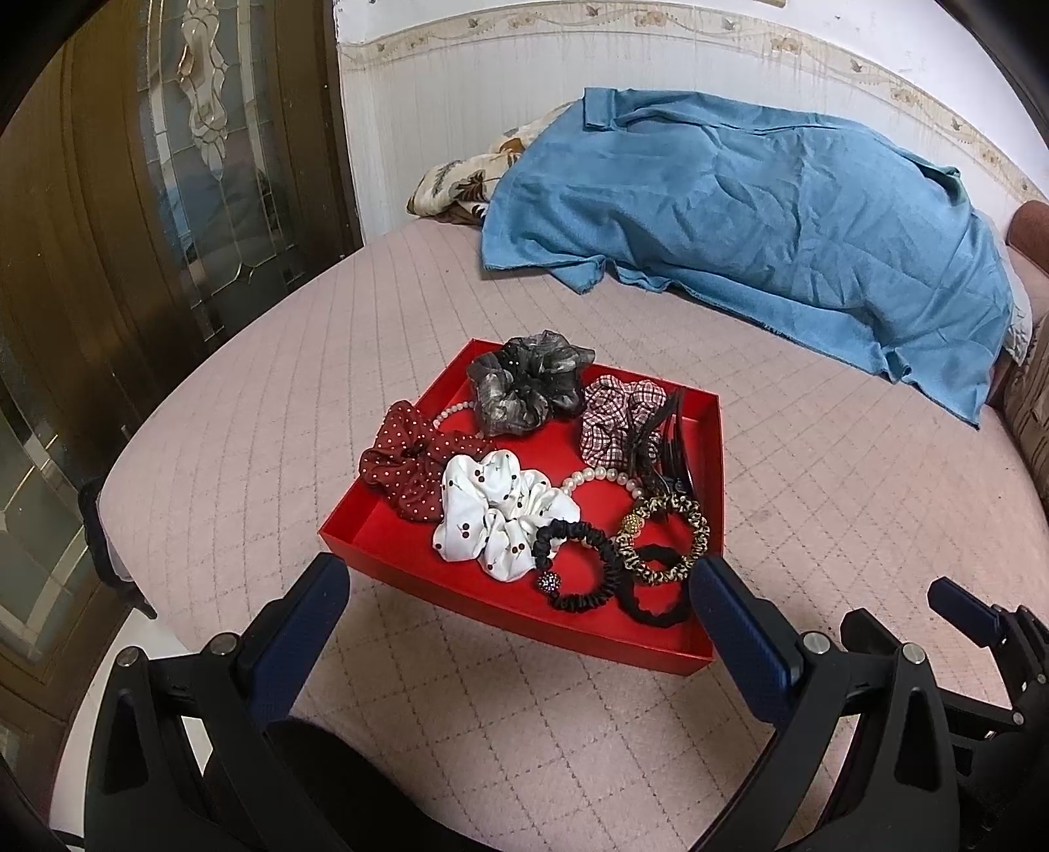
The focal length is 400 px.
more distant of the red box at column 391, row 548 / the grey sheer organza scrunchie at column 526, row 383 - The grey sheer organza scrunchie
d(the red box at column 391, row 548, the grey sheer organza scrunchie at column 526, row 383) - 0.161 m
